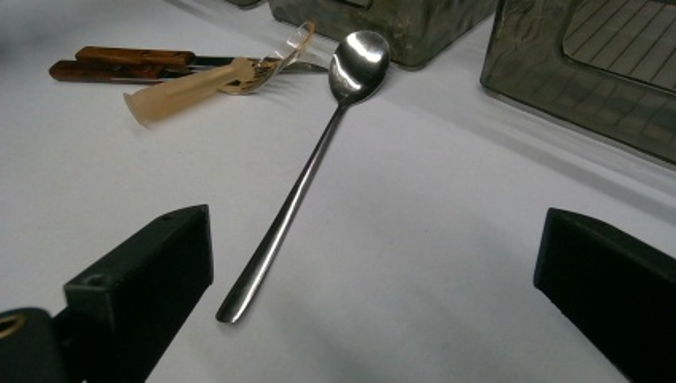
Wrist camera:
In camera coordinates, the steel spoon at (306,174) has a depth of 6.8 inches.
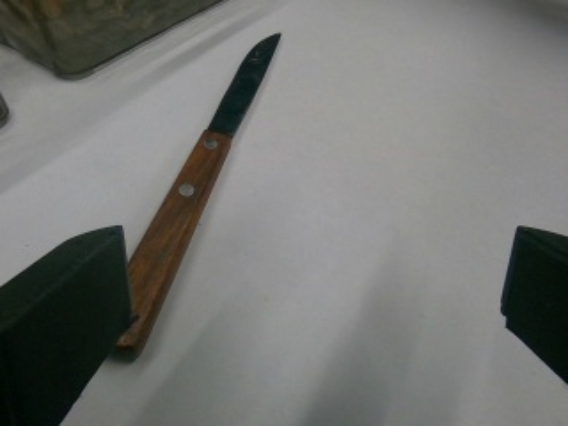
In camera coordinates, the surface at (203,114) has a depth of 7.5 inches.
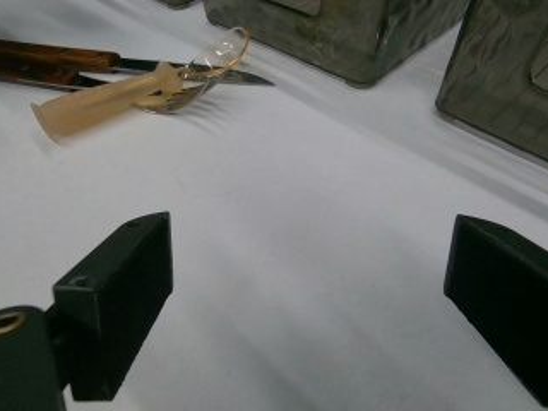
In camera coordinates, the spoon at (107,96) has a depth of 8.1 inches.
